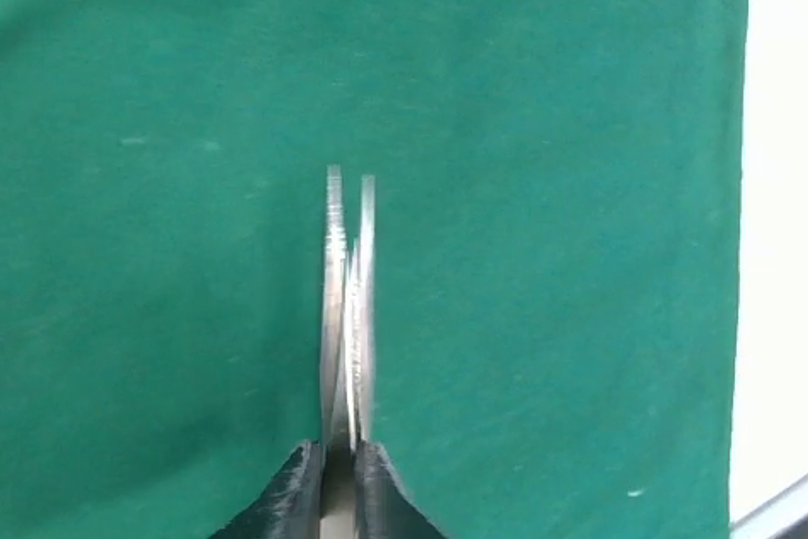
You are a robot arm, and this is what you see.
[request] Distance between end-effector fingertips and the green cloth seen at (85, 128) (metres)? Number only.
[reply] 0.087
